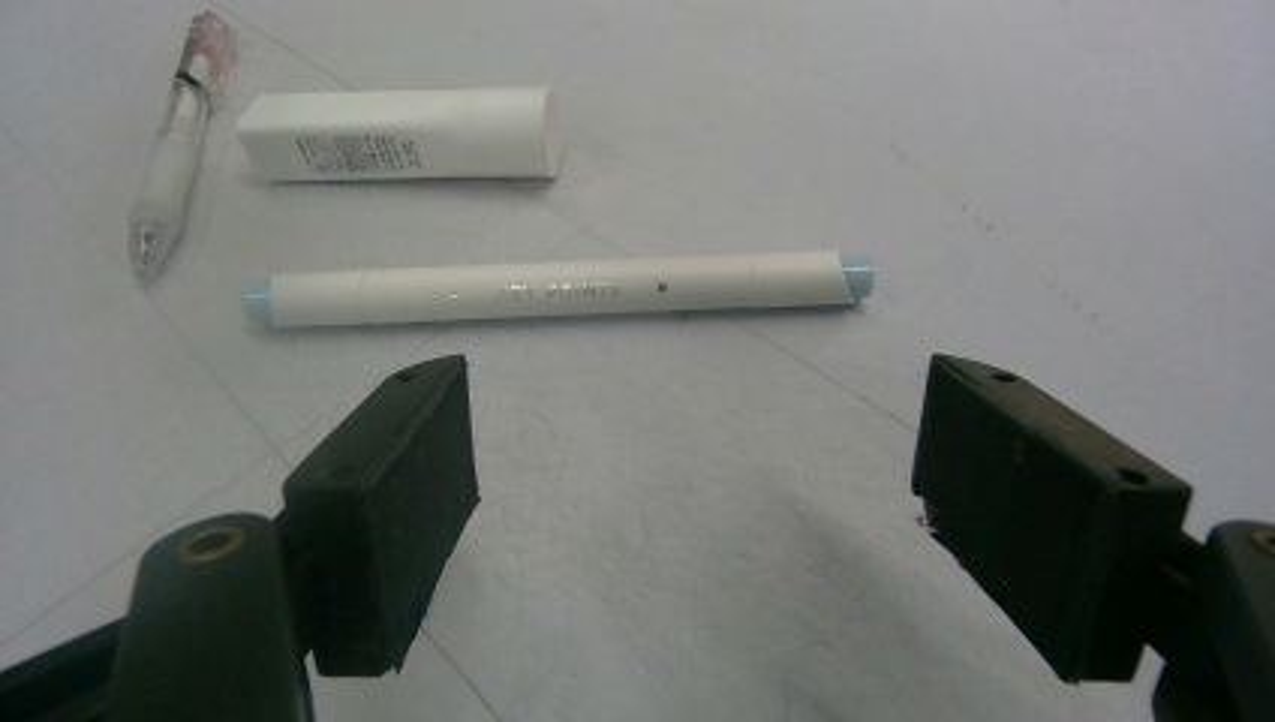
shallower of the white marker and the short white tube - The white marker
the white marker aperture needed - 0.013 m
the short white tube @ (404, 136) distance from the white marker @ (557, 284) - 0.068 m
